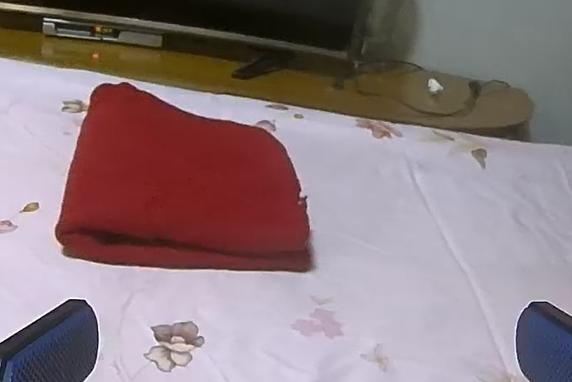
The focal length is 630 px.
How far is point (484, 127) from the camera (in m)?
1.363
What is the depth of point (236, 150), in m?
0.698
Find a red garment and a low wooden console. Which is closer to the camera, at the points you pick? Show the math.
Red garment: at (164, 185), depth ≈ 61.3 cm
Low wooden console: at (501, 104), depth ≈ 153.7 cm
Depths: 61.3 < 153.7
Answer: red garment
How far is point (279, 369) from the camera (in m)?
0.467
